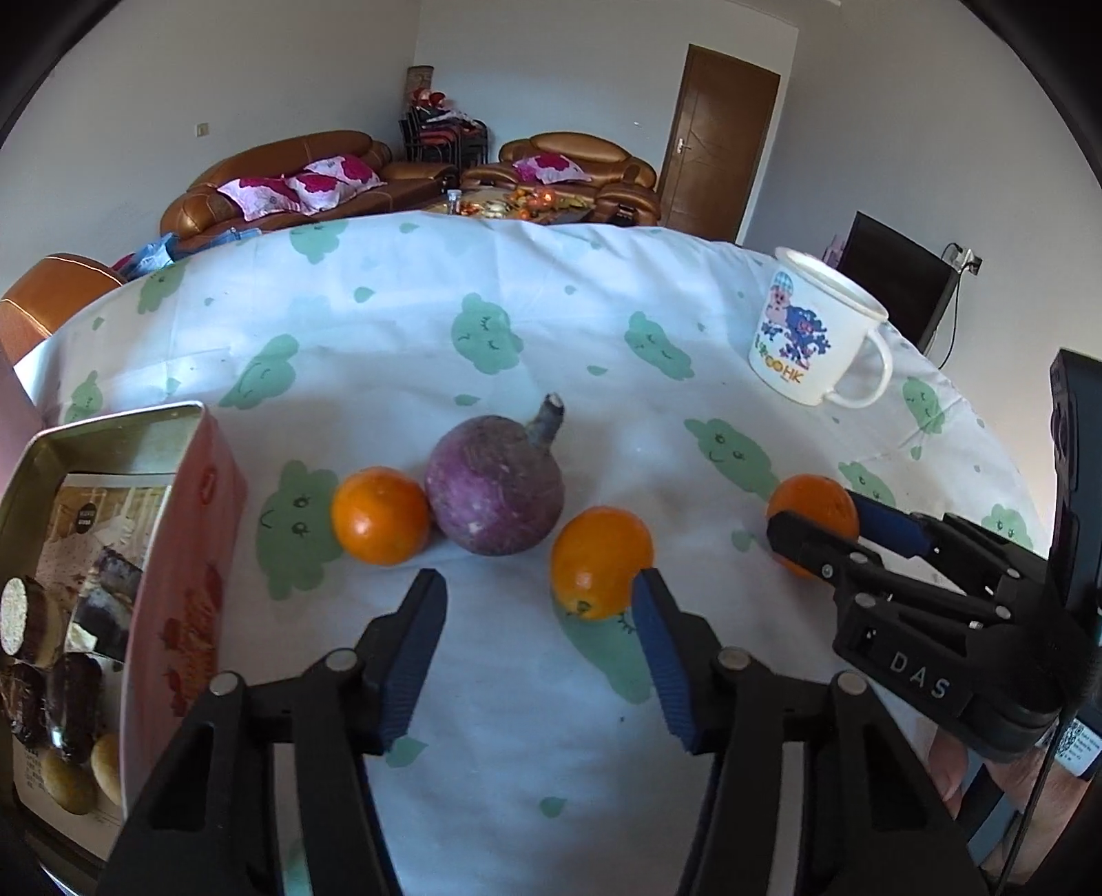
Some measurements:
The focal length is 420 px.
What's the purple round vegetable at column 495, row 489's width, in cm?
About 4.6cm.
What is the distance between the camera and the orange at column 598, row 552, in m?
About 0.132m.
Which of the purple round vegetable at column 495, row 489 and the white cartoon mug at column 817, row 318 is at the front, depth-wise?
The purple round vegetable.
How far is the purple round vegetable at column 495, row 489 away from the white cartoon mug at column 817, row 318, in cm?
About 24.6cm.
